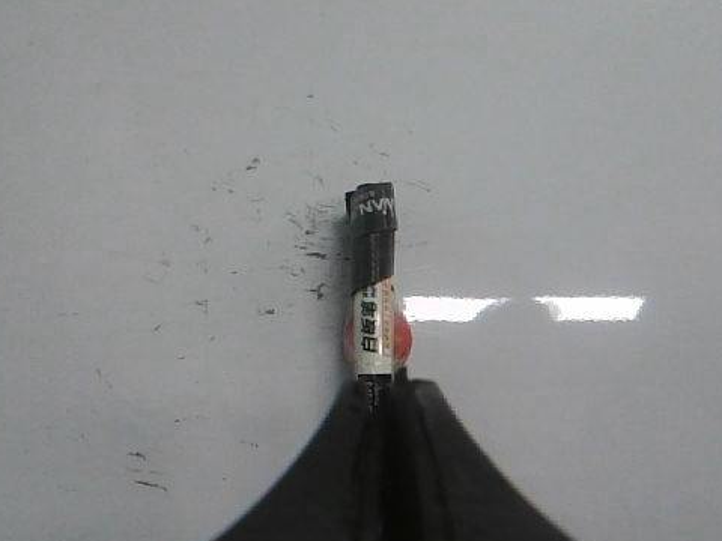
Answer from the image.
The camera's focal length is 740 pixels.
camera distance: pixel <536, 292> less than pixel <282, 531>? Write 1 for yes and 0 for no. 0
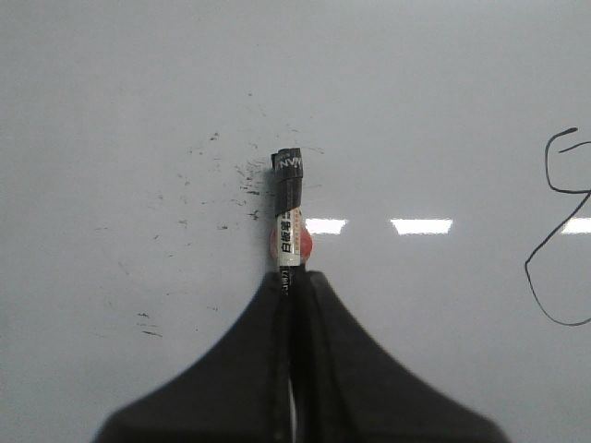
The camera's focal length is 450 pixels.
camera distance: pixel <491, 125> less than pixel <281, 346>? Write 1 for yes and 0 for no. 0
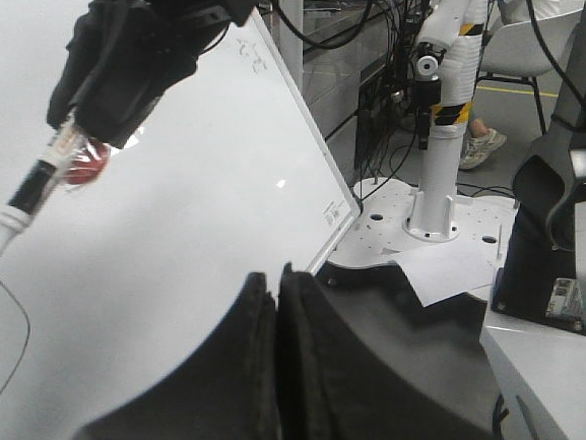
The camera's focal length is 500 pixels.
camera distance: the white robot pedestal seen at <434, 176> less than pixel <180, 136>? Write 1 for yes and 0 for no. 0
